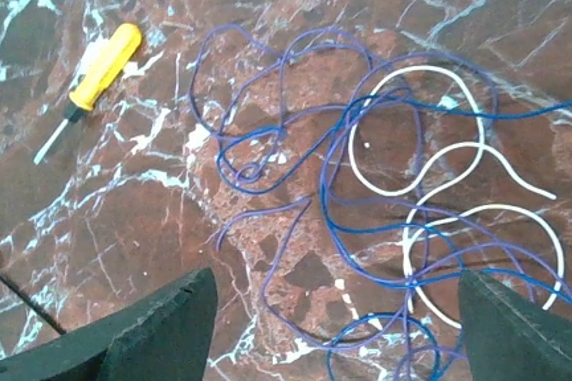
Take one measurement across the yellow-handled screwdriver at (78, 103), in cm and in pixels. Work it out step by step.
Actual span: about 13.4 cm
Edges: (35, 164), (135, 26)
Apparent span = sqrt((135 - 35)^2 + (164 - 26)^2) = 170 px
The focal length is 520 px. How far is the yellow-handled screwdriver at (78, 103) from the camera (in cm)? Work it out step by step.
Depth = focal length * actual span / apparent span = 520 * 13.4 / 170 = 41.0 cm
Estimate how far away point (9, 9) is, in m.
0.466
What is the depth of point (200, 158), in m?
0.356
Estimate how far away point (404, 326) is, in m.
0.281
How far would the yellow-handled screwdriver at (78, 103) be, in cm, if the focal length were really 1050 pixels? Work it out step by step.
Depth = focal length * actual span / apparent span = 1050 * 13.4 / 170 = 82.8 cm
